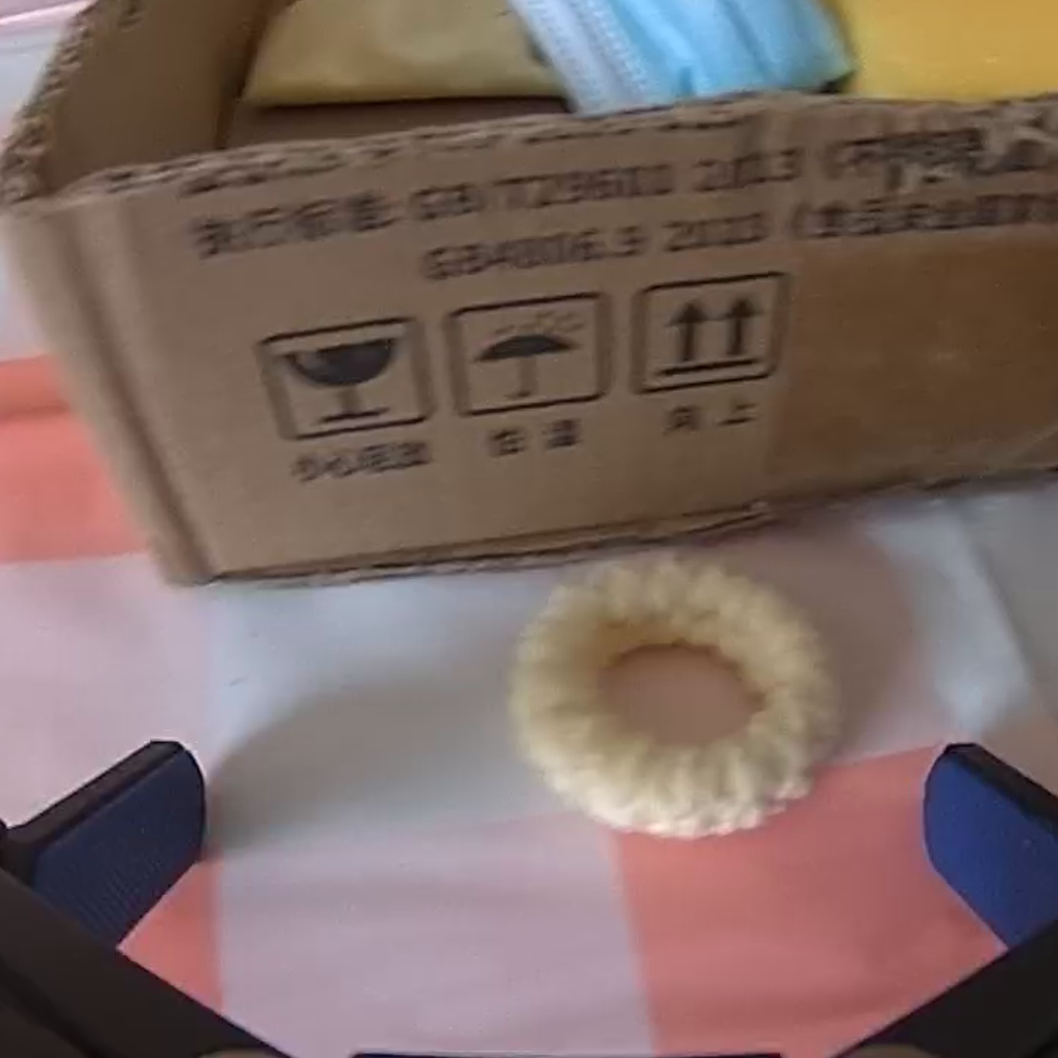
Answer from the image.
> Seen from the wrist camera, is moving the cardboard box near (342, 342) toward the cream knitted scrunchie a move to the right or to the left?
right
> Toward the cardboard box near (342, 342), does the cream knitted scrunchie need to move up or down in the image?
up
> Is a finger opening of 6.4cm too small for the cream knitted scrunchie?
nope
